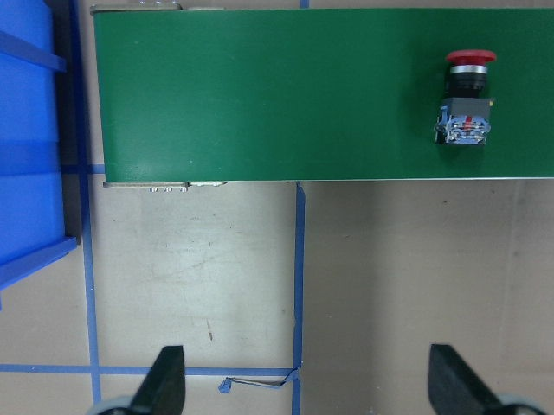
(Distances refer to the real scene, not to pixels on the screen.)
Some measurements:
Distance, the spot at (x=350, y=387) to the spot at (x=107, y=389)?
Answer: A straight line from the spot at (x=350, y=387) to the spot at (x=107, y=389) would be 11.5 inches long.
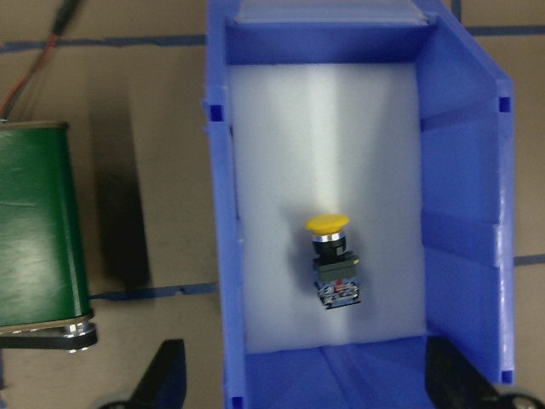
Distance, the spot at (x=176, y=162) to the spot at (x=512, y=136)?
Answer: A straight line from the spot at (x=176, y=162) to the spot at (x=512, y=136) would be 11.0 inches long.
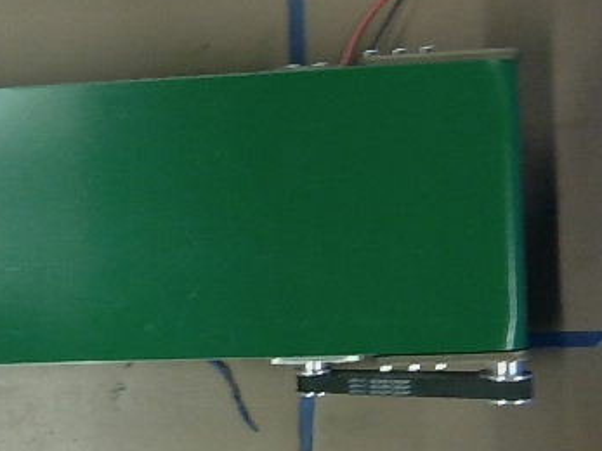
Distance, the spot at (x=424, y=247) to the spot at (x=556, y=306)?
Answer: A straight line from the spot at (x=424, y=247) to the spot at (x=556, y=306) would be 4.7 inches long.
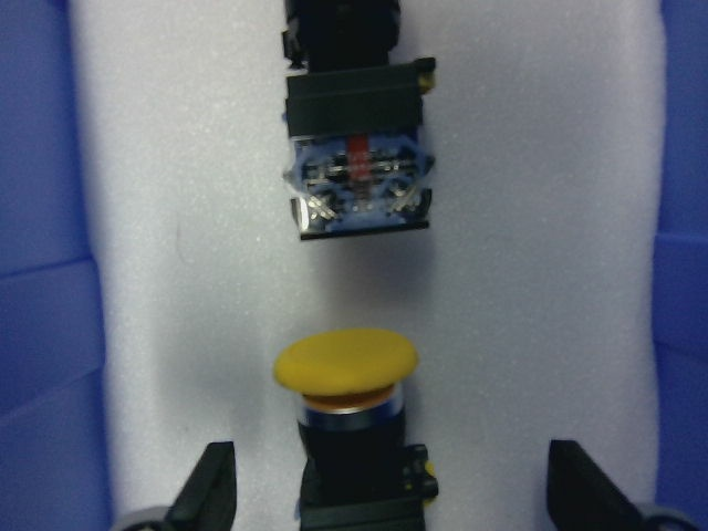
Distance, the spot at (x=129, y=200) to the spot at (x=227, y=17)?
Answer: A straight line from the spot at (x=129, y=200) to the spot at (x=227, y=17) would be 2.4 inches long.
